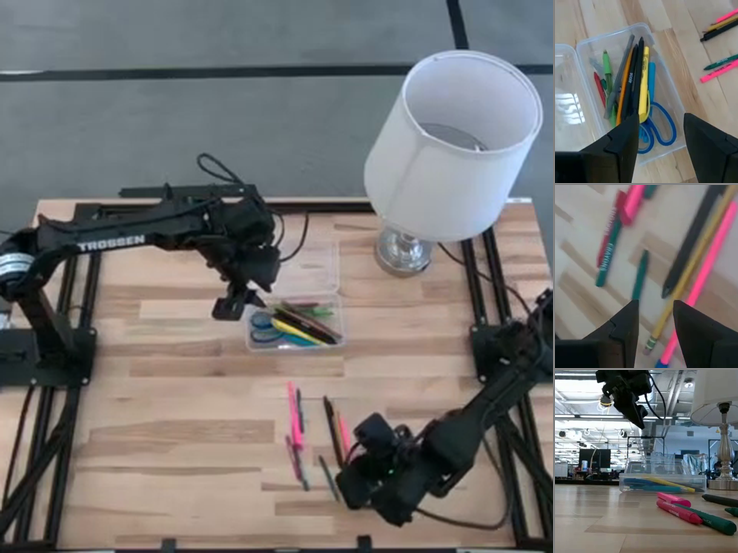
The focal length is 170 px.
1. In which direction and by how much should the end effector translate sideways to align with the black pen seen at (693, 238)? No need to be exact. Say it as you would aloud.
right by thirty-six millimetres
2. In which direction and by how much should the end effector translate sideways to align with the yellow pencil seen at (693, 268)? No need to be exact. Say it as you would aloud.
right by thirty-six millimetres
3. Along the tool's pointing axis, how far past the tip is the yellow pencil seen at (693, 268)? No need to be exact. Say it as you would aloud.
forty-four millimetres
